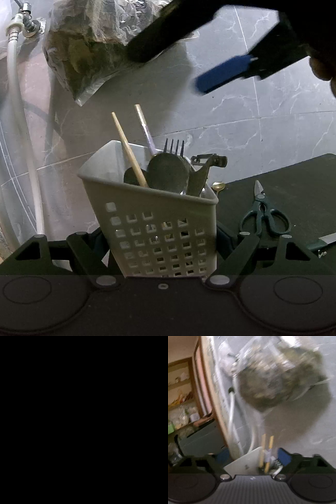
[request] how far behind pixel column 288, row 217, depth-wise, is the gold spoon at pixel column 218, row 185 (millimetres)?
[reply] 152 mm
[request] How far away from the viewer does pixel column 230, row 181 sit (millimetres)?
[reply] 447 mm
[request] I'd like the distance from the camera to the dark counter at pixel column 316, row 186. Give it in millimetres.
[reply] 332 mm
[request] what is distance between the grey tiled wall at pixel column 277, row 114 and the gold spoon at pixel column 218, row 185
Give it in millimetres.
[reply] 243 mm
